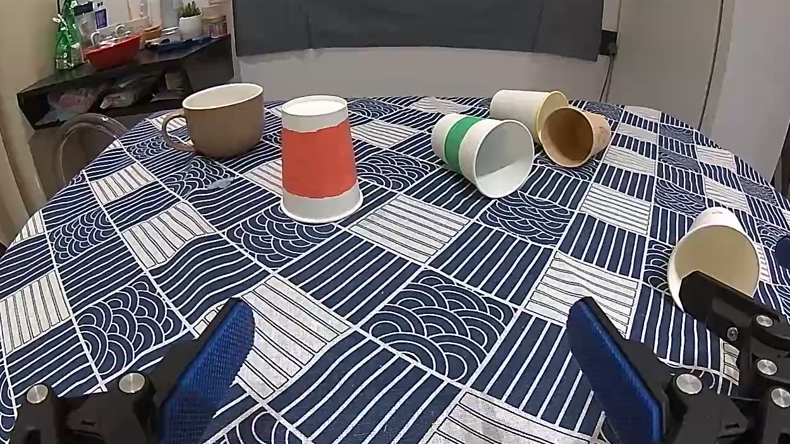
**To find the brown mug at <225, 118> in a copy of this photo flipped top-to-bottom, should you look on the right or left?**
left

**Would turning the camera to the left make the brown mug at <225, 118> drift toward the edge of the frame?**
no

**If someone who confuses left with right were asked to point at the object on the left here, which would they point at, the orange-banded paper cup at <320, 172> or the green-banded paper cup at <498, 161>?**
the green-banded paper cup

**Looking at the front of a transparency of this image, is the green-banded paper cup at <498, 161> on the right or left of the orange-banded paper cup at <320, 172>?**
right

